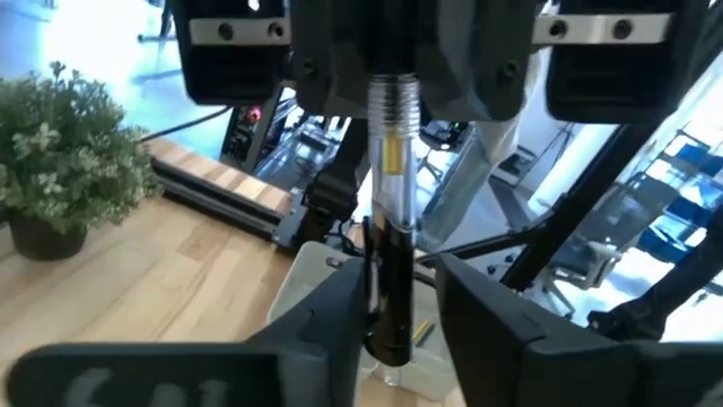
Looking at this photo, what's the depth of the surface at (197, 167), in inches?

Roughly 29.4 in

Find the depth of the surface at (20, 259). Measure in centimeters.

Roughly 42.7 cm

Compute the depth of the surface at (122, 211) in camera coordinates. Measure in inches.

Roughly 16.0 in

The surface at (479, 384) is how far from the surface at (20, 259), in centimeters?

Roughly 55.6 cm

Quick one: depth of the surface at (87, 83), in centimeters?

Roughly 38.6 cm

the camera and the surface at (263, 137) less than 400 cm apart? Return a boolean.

True

